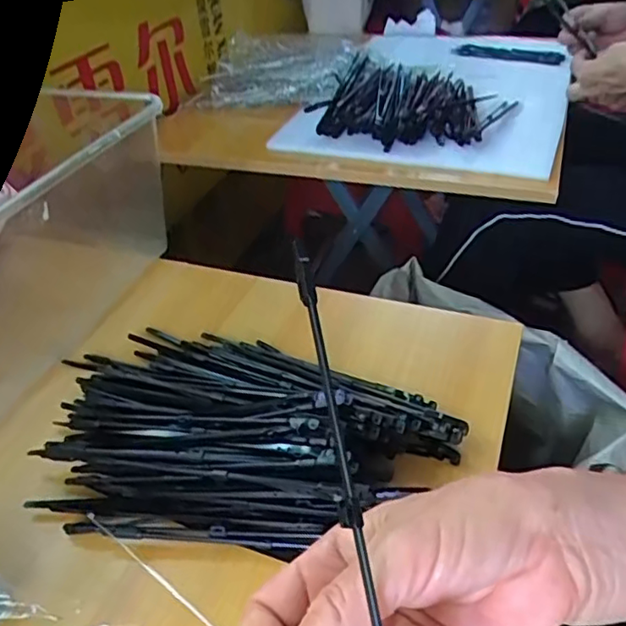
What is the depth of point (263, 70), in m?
0.954
